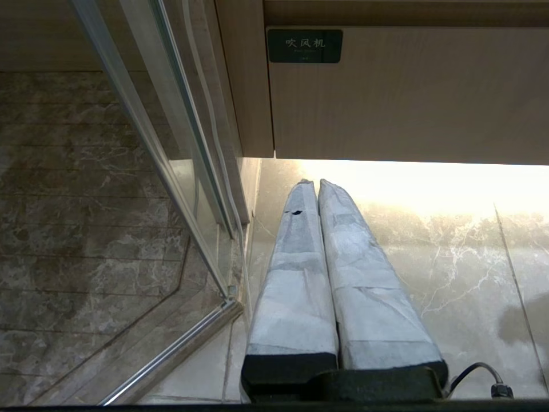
1. Work out which of the point at (x=456, y=87) and the point at (x=489, y=359) is closer to the camera.
The point at (x=456, y=87)
2. distance from camera to the point at (x=539, y=36)?
0.468 m
3. Tell me how far into the scene the point at (x=503, y=281) sits, measured from the camera.
0.769 m
4. How much distance separates the camera from the point at (x=134, y=216)?
0.853 m
5. What's the camera depth reading for the point at (x=12, y=92)?
1.109 m
6. How far off is the point at (x=481, y=131) from whoever took this picture?
0.610 m
7. what is distance between the point at (x=539, y=36) and the point at (x=456, y=87)
0.110 m
